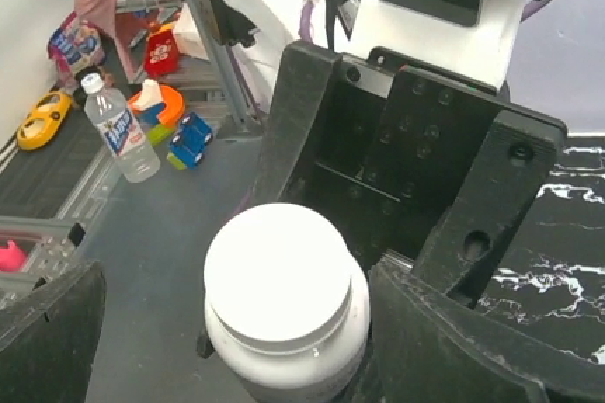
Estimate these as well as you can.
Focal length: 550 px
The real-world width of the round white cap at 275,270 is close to 3.9 centimetres.
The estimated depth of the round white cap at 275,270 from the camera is 14.6 centimetres.
